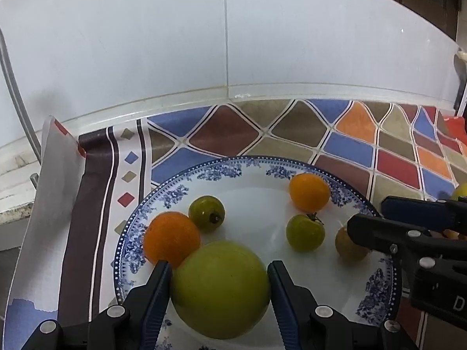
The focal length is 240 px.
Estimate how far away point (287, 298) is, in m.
0.087
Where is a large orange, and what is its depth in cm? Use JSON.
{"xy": [171, 236], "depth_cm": 14.9}
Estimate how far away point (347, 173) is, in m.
0.249
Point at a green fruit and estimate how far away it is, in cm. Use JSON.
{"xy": [221, 287], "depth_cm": 9.5}
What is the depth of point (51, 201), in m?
0.183
